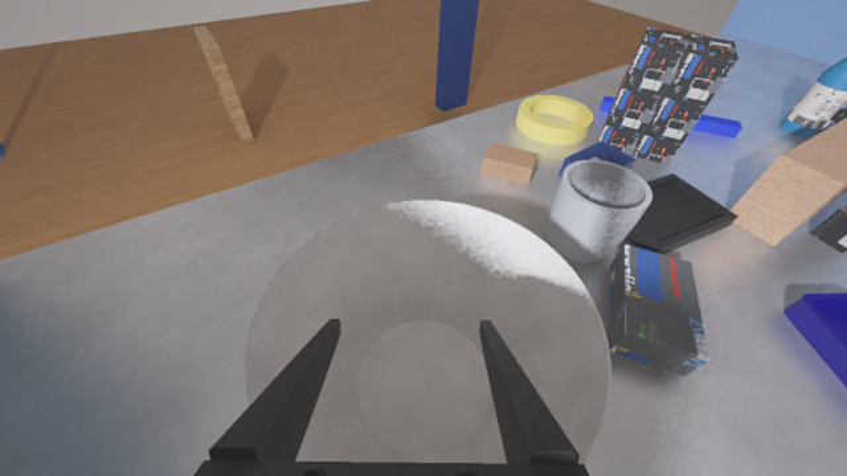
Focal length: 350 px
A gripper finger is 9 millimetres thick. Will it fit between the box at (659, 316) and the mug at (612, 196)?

no

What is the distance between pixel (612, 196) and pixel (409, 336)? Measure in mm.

247

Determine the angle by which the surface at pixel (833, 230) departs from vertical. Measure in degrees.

0

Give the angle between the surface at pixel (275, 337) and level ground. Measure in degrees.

69

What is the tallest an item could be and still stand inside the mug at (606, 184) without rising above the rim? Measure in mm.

70

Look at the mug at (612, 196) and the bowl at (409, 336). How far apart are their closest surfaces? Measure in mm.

93

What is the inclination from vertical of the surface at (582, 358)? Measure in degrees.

21

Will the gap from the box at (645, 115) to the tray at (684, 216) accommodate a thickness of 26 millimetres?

yes

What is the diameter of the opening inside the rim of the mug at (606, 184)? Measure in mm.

67

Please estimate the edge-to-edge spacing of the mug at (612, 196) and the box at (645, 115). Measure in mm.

129

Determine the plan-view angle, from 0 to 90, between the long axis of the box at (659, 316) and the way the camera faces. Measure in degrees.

19

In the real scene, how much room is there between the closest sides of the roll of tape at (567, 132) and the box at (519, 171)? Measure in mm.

71

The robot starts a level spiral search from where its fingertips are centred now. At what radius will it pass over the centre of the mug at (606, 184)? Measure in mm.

244

